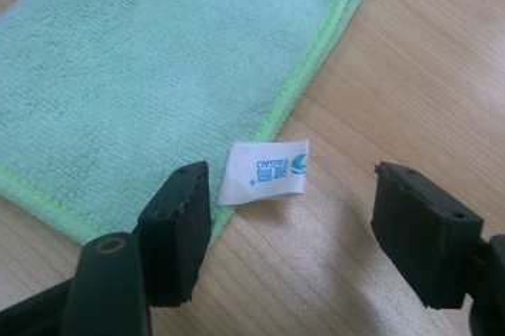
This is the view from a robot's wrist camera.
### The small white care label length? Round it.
1 inch

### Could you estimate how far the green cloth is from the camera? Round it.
5 inches

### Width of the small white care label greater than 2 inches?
No

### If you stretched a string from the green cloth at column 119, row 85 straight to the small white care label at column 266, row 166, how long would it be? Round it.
3 inches

